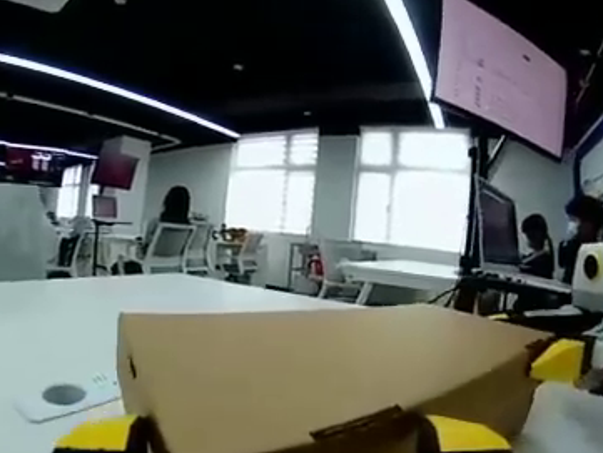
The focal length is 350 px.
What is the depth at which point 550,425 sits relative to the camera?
23.7 centimetres

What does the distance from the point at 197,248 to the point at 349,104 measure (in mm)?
2711

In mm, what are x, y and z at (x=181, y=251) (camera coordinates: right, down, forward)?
(-1040, 205, 2923)

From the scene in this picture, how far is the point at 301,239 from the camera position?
521.0cm

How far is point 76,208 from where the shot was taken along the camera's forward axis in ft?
16.611

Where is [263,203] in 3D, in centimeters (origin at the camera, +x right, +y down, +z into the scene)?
(-61.0, -37.8, 562.0)

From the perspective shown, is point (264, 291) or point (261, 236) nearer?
point (264, 291)

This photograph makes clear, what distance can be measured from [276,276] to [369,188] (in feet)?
6.193

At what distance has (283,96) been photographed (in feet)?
14.425

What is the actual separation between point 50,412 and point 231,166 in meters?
5.920

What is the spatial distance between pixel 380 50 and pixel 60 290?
3.497 metres

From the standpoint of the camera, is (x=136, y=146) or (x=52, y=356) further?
(x=136, y=146)

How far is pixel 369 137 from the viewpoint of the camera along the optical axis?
5072 mm

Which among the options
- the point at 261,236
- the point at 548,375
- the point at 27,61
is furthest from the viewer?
the point at 261,236

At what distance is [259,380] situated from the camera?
126mm

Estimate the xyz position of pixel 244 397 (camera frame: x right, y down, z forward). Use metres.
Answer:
(-0.019, 0.059, 0.111)

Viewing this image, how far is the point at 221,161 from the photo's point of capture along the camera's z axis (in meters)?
5.892

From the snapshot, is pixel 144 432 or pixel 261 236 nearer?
pixel 144 432

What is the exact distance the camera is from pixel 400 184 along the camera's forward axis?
4.830 metres

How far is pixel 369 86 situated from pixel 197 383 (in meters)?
4.396

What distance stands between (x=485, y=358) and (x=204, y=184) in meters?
6.091

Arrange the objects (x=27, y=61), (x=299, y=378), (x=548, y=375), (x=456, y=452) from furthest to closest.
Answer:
(x=27, y=61) > (x=548, y=375) > (x=299, y=378) > (x=456, y=452)

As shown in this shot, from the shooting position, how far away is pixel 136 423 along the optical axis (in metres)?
0.092
